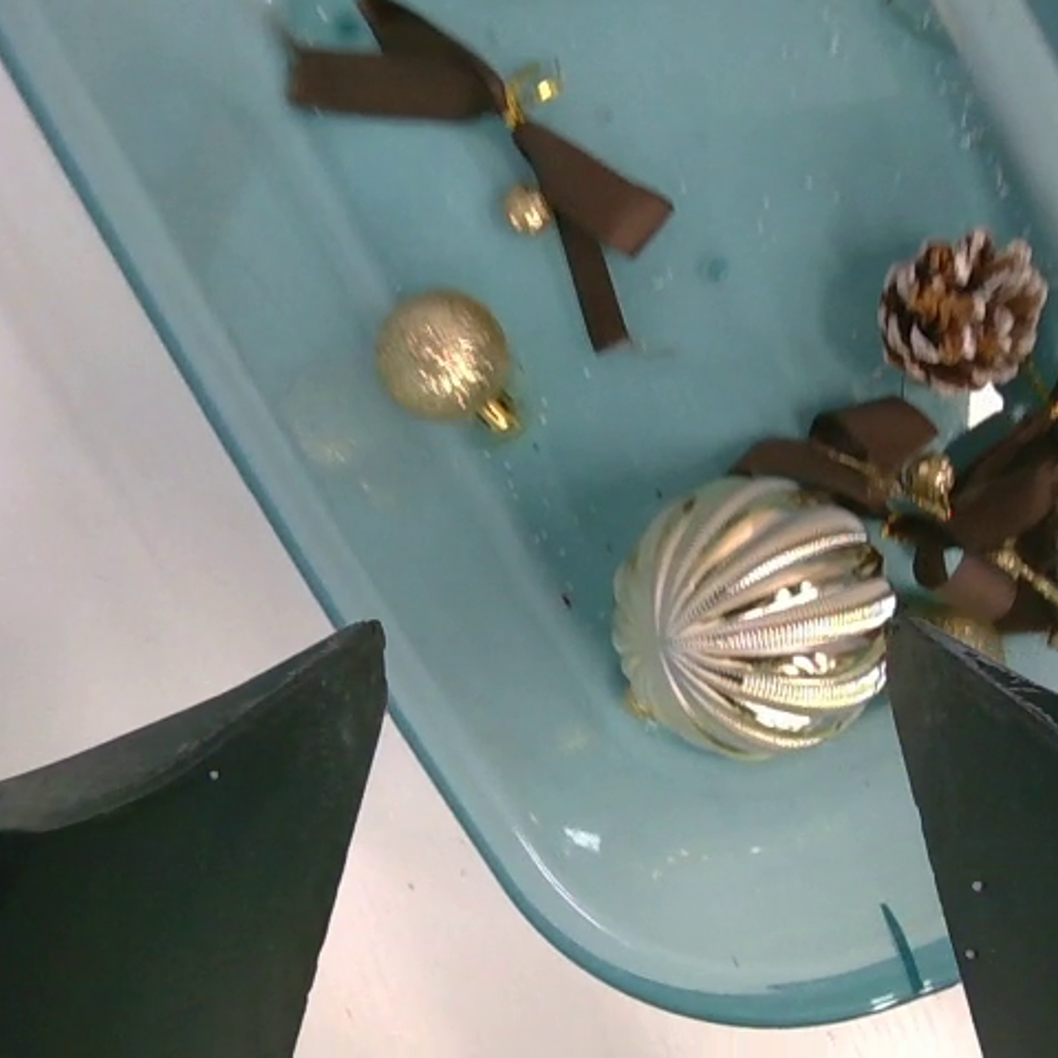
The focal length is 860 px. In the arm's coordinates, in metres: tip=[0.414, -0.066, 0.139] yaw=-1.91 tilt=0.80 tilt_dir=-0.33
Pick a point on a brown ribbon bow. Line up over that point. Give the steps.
Brown ribbon bow: pixel (424, 76)
Going straight down, the gripper lands at: (640, 581)
Offset right in the picture ≈ -0.062 m
Offset up in the picture ≈ 0.143 m
Picture right, in the arm's axes = (cos(yaw), sin(yaw)) = (cos(-1.91), sin(-1.91)) = (-0.333, -0.943)
Picture up, in the arm's axes = (-sin(yaw), cos(yaw)) = (0.943, -0.333)
Move = offset right * picture right + offset up * picture up = -0.062 * (-0.333, -0.943) + 0.143 * (0.943, -0.333) = (0.155, 0.011) m
Goal = tip + move = (0.414, -0.066) + (0.155, 0.011) = (0.569, -0.055) m
Length of the move = sqrt(0.155^2 + 0.011^2) = 0.155 m
Already lined up (within 0.02 m)? 0.155 >= 0.02, so no
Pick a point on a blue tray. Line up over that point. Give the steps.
Blue tray: pixel (816, 137)
Going straight down, the gripper lands at: (640, 581)
Offset right in the picture ≈ 0.053 m
Offset up in the picture ≈ 0.127 m
Picture right, in the arm's axes = (cos(yaw), sin(yaw)) = (cos(-1.91), sin(-1.91)) = (-0.333, -0.943)
Picture up, in the arm's axes = (-sin(yaw), cos(yaw)) = (0.943, -0.333)
Move = offset right * picture right + offset up * picture up = 0.053 * (-0.333, -0.943) + 0.127 * (0.943, -0.333) = (0.102, -0.092) m
Goal = tip + move = (0.414, -0.066) + (0.102, -0.092) = (0.516, -0.158) m
Length of the move = sqrt(0.102^2 + (-0.092)^2) = 0.137 m
Already lined up (within 0.02 m)? 0.137 >= 0.02, so no
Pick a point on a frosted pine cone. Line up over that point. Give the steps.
Frosted pine cone: pixel (962, 307)
Going straight down, the gripper lands at: (640, 581)
Offset right in the picture ≈ 0.087 m
Offset up in the picture ≈ 0.071 m
Picture right, in the arm's axes = (cos(yaw), sin(yaw)) = (cos(-1.91), sin(-1.91)) = (-0.333, -0.943)
Picture up, in the arm's axes = (-sin(yaw), cos(yaw)) = (0.943, -0.333)
Move = offset right * picture right + offset up * picture up = 0.087 * (-0.333, -0.943) + 0.071 * (0.943, -0.333) = (0.038, -0.106) m
Goal = tip + move = (0.414, -0.066) + (0.038, -0.106) = (0.452, -0.172) m
Length of the move = sqrt(0.038^2 + (-0.106)^2) = 0.113 m
Already lined up (within 0.02 m)? 0.113 >= 0.02, so no
